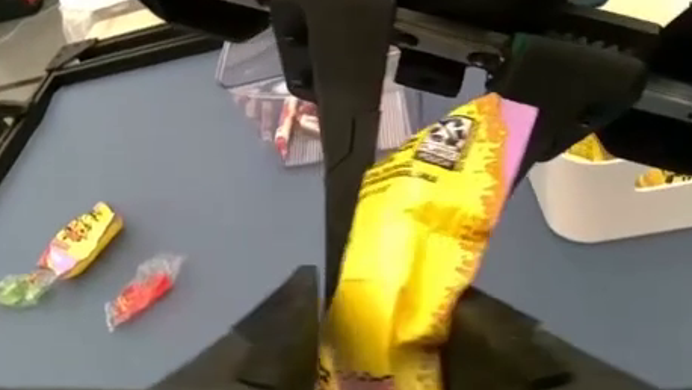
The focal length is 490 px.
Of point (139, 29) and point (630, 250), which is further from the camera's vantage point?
point (139, 29)

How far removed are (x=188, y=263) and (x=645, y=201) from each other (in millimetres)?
319

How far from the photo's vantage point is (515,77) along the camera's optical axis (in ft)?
0.369

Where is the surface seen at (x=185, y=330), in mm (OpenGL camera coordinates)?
(-116, -98, -345)

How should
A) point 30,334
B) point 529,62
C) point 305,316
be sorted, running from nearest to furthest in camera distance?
point 305,316 < point 529,62 < point 30,334

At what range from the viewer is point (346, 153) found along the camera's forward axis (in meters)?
0.117

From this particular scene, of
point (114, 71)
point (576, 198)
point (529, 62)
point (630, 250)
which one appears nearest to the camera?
point (529, 62)

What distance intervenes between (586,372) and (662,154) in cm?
12.2

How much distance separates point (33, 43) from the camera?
10.370 feet

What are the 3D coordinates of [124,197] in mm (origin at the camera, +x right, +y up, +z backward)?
(-214, -2, -464)

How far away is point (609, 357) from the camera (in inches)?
10.64

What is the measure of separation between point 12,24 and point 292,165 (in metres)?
4.090

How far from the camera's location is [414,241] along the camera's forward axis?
0.296 feet

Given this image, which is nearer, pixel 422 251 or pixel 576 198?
pixel 422 251

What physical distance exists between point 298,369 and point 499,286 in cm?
26.3

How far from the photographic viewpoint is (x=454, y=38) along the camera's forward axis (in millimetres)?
131

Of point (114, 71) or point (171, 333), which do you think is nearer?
point (171, 333)

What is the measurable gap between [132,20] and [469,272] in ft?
2.525

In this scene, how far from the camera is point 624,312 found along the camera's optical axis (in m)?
0.285

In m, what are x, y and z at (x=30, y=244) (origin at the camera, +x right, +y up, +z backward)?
(-0.301, -0.047, -0.451)

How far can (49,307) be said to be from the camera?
1.280 feet

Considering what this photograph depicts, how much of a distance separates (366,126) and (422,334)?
52 millimetres

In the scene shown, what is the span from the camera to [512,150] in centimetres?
9.5
